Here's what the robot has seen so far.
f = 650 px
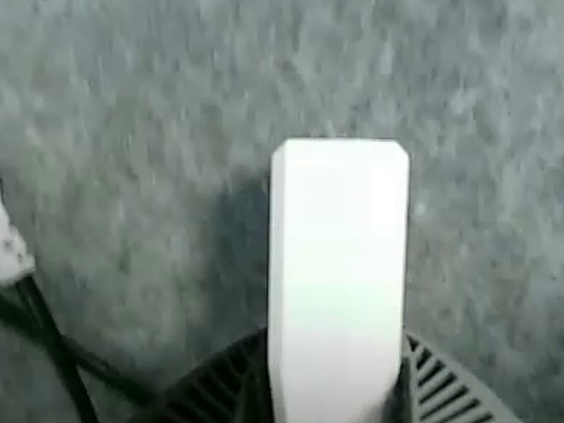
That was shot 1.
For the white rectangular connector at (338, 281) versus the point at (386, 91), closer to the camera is the white rectangular connector at (338, 281).
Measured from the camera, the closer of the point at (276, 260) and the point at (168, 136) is the point at (276, 260).
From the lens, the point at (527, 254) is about 5.2 in away.
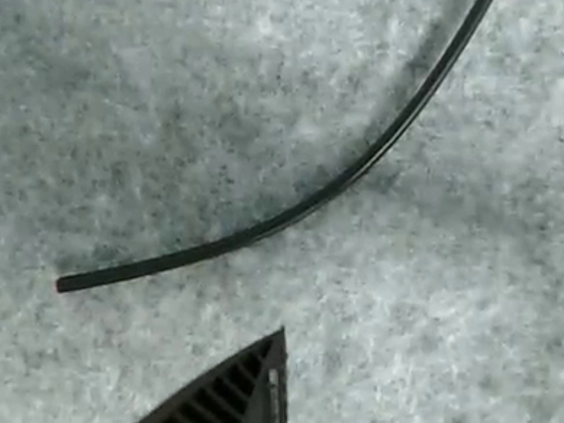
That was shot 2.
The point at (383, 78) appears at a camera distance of 6.1 in.
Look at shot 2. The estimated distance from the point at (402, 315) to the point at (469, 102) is 2.1 in.
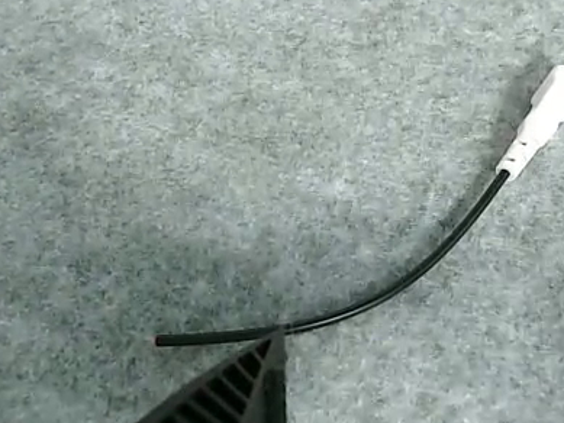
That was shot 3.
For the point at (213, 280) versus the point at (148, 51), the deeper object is the point at (148, 51).
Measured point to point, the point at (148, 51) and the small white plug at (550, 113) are 5.5 in apart.
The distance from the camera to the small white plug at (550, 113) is 8.3 in.
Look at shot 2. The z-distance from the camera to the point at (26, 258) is 6.3 in.
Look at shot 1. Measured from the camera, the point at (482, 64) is 5.0 in away.
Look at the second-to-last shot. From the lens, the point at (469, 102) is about 6.1 in away.
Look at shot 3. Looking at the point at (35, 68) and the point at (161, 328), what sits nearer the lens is the point at (161, 328).
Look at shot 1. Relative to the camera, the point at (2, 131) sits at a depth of 6.0 in.
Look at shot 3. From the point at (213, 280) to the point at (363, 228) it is 2.0 in.
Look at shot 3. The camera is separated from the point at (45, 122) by 9.0 in.
